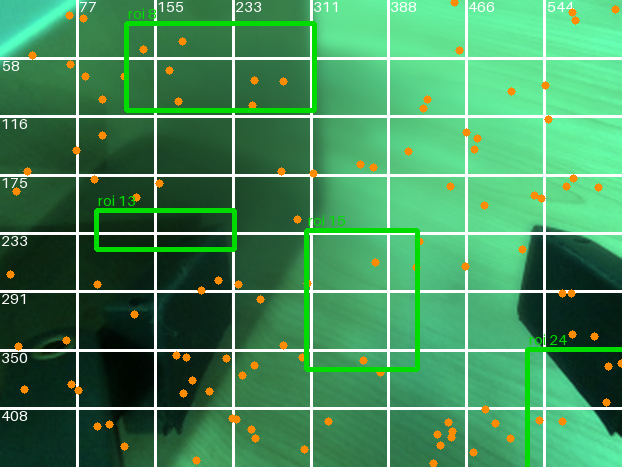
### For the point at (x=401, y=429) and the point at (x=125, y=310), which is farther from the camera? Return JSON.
{"result": "point at (x=401, y=429)"}

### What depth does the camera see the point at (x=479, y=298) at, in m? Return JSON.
{"result_m": 0.147}

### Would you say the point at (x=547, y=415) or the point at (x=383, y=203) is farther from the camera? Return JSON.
{"result": "point at (x=383, y=203)"}

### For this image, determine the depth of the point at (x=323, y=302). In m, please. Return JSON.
{"result_m": 0.157}

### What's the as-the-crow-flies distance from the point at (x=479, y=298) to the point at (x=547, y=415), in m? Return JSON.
{"result_m": 0.041}

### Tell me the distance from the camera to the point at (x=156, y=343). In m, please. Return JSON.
{"result_m": 0.068}

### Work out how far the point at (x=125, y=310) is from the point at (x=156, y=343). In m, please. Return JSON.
{"result_m": 0.007}

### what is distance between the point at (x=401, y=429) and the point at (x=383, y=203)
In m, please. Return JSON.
{"result_m": 0.089}

